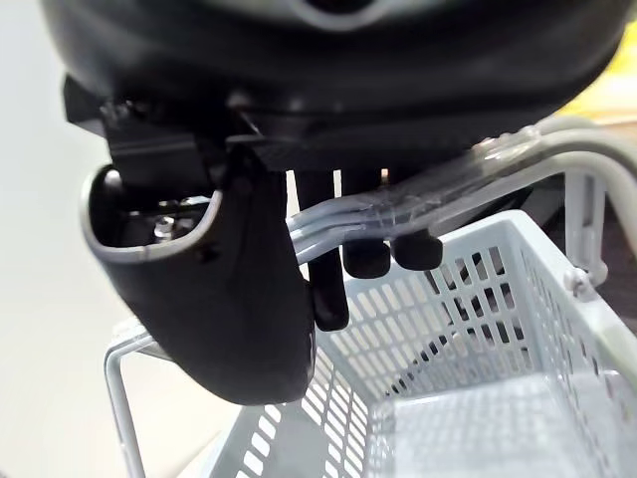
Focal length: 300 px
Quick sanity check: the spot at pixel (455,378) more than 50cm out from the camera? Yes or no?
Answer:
No
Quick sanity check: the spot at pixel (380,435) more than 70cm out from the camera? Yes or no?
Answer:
No
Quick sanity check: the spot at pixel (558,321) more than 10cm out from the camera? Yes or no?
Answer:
Yes
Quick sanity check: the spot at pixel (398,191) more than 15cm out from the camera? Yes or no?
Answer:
No
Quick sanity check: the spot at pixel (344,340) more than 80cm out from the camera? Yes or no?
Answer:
No
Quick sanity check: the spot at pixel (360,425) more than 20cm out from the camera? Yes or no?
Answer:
Yes
